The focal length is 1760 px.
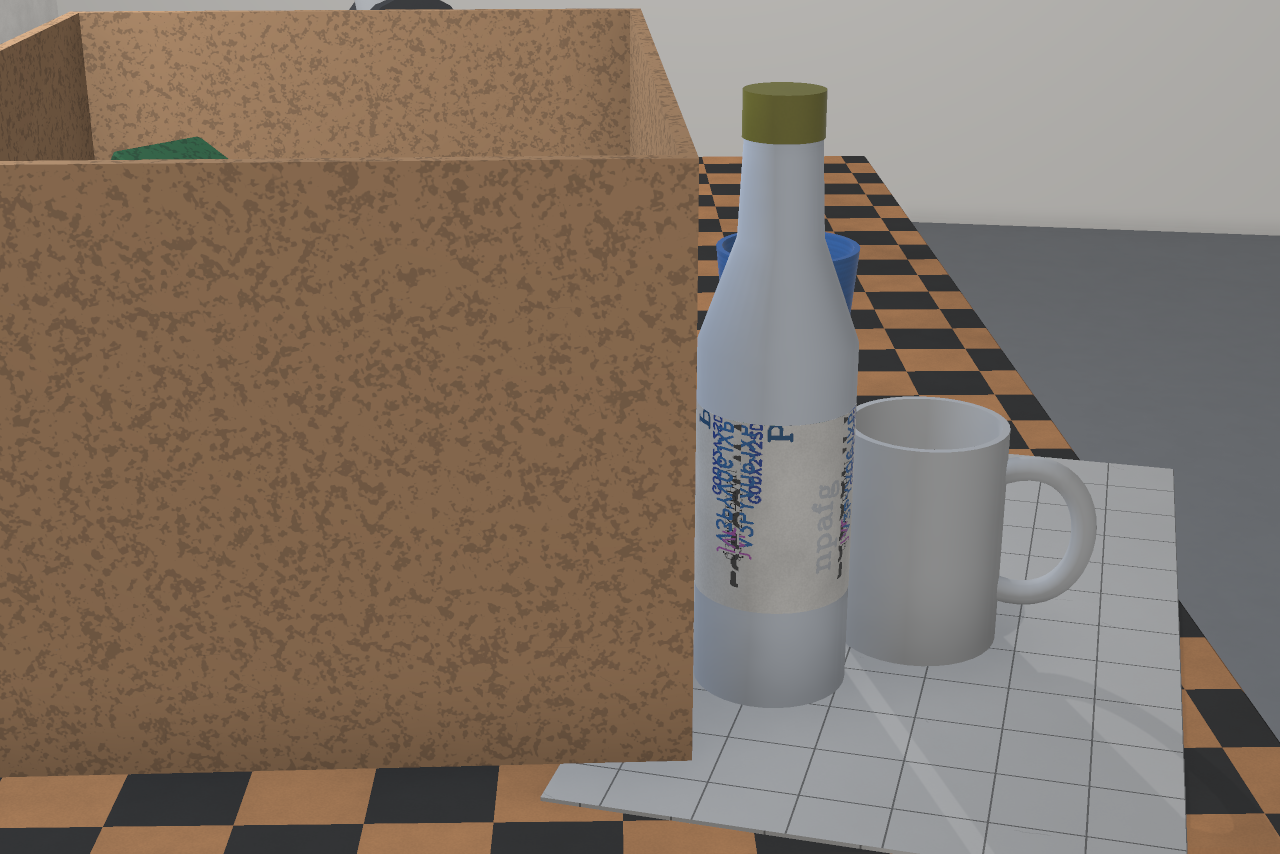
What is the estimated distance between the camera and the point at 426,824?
0.60 m

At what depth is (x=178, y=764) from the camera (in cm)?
62.7

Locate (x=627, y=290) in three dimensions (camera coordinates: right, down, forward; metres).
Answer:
(-0.004, -0.045, 0.575)

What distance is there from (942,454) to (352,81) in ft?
1.39

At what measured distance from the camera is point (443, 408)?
0.59m

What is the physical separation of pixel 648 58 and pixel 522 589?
0.887ft

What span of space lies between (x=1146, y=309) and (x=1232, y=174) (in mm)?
718

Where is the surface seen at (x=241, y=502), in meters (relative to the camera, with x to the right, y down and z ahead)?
(-0.135, 0.026, 0.594)

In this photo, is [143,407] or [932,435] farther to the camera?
[932,435]

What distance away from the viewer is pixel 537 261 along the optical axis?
570 mm

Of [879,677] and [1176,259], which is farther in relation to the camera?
[1176,259]

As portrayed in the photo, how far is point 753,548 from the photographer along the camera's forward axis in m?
0.65

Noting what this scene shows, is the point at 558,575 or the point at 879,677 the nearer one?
the point at 558,575

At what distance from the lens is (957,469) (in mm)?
676

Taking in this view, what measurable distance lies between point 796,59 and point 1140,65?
0.76 m

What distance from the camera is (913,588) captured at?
0.69m

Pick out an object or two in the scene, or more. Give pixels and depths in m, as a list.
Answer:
- mug [943,530]: 0.684 m

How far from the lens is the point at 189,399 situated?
581 millimetres
